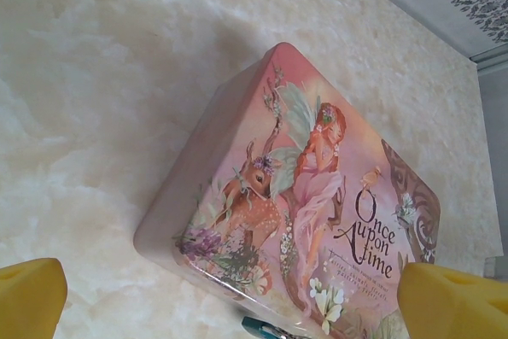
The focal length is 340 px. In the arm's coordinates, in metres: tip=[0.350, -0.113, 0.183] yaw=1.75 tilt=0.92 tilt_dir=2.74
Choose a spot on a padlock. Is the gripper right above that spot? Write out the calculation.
Padlock: pixel (260, 330)
Spot straight below the gripper: (85, 258)
Error right in the picture ≈ 0.122 m
Error up in the picture ≈ -0.052 m
Picture right, in the arm's axes = (cos(yaw), sin(yaw)) = (cos(1.75), sin(1.75)) = (-0.178, 0.984)
Picture up, in the arm's axes = (-sin(yaw), cos(yaw)) = (-0.984, -0.178)
Move = error right × picture right + error up × picture up = 0.122 × (-0.178, 0.984) + (-0.052) × (-0.984, -0.178) = (0.029, 0.129) m
New position = tip + move = (0.350, -0.113) + (0.029, 0.129) = (0.379, 0.016) m
Distance to move = √(0.029² + 0.129²) = 0.132 m
Lined up (within 0.02 m)? 0.132 ≥ 0.02, so no
